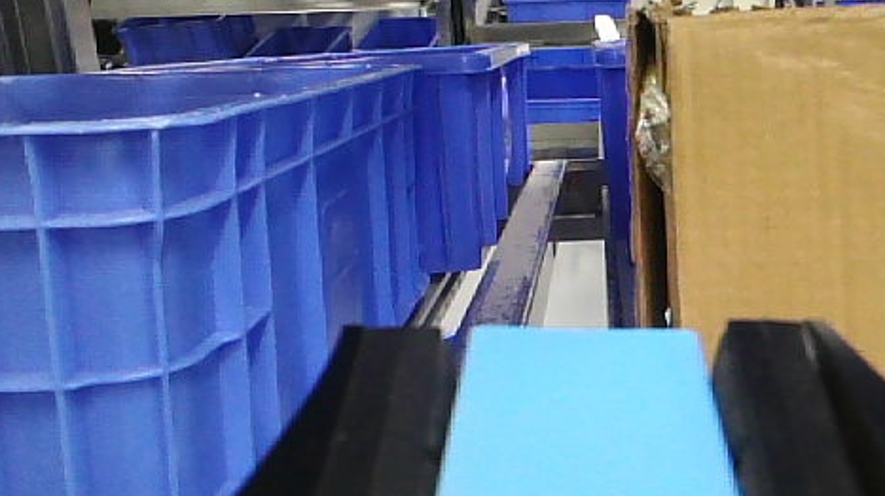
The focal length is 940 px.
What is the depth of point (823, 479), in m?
0.085
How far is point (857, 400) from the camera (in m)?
0.092
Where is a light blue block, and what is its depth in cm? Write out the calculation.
Location: (590, 474)
Edges: (440, 474), (732, 474)
Apparent size = 732 - 440 = 292 px
True size ≈ 2.7 cm
Depth = focal length * true size / apparent size = 940 * 2.7 / 292 = 8.7 cm
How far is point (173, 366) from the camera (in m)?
0.288
